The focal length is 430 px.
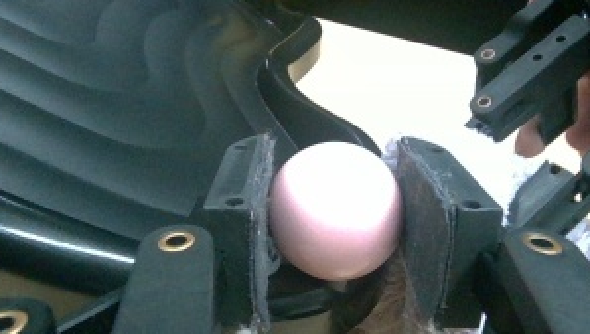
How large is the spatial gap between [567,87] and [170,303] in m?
0.151

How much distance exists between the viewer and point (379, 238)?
92 mm

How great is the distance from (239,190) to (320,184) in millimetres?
20

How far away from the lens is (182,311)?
5.8 centimetres

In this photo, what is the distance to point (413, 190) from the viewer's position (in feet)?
0.302

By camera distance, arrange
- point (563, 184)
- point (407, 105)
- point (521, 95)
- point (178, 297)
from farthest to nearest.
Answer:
point (407, 105), point (521, 95), point (563, 184), point (178, 297)

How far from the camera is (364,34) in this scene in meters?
0.621

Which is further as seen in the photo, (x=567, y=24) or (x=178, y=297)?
(x=567, y=24)

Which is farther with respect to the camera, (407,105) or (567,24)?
(407,105)

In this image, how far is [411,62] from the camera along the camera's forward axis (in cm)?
53.7

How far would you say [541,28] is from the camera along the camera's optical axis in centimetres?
15.1

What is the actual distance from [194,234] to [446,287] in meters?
0.046

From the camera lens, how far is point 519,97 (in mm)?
142

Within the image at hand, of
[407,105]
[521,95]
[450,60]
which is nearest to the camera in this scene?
[521,95]

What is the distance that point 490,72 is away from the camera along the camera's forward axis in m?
0.155

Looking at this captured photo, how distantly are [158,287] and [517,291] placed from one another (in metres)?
0.052

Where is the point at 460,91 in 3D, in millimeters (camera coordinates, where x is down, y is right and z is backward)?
(-83, 184, -474)

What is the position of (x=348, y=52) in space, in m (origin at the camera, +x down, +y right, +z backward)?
(-0.149, 0.069, -0.555)

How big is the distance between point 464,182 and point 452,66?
501 millimetres

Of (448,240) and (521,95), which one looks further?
(521,95)

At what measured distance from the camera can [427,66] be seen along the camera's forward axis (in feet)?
1.743

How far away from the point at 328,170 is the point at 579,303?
0.174ft

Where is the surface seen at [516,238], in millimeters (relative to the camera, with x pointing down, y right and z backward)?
(12, 36, -70)
